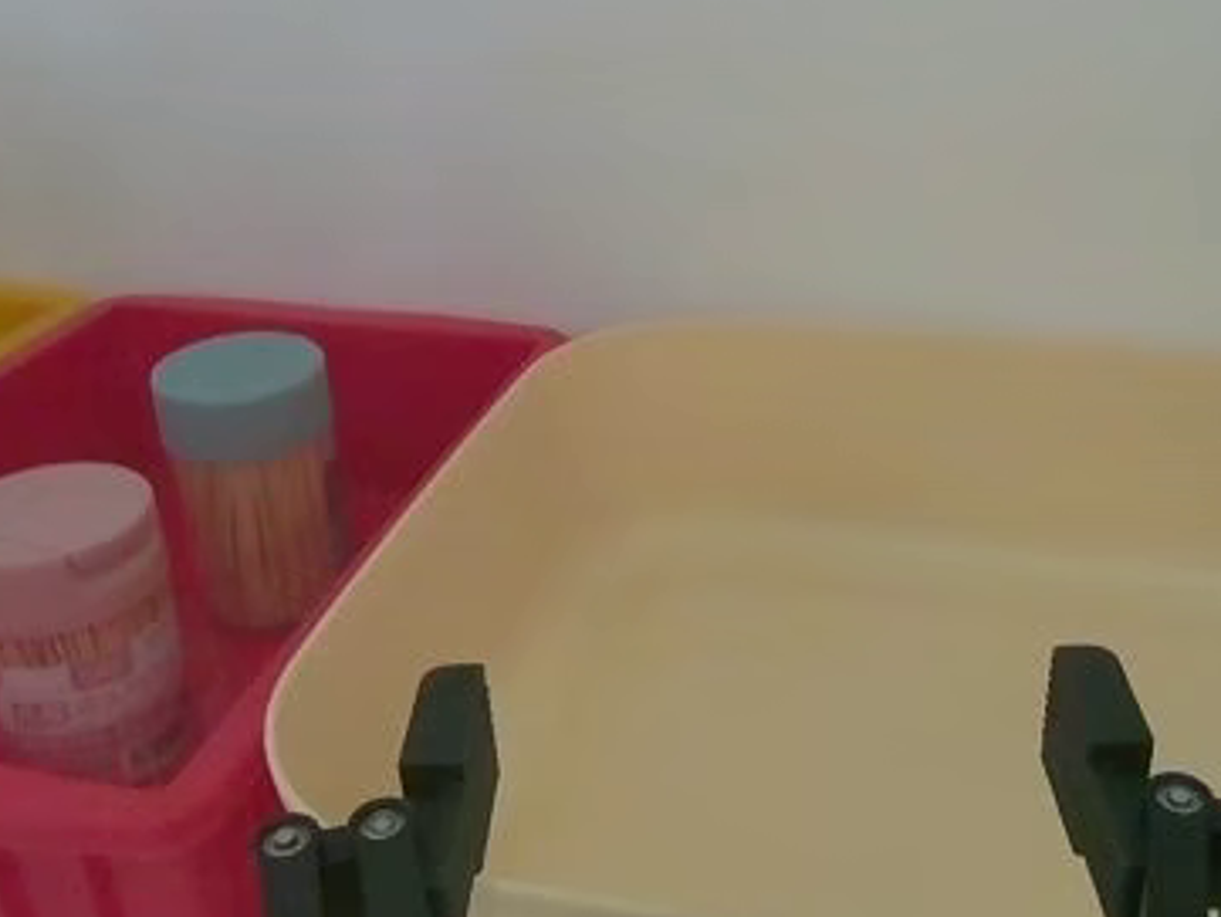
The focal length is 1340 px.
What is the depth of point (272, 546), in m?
0.397
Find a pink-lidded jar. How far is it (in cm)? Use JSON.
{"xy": [49, 556], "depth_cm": 30.2}
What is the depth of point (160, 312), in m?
0.473
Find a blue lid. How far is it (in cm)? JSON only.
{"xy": [245, 397], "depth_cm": 37.7}
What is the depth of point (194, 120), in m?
0.465
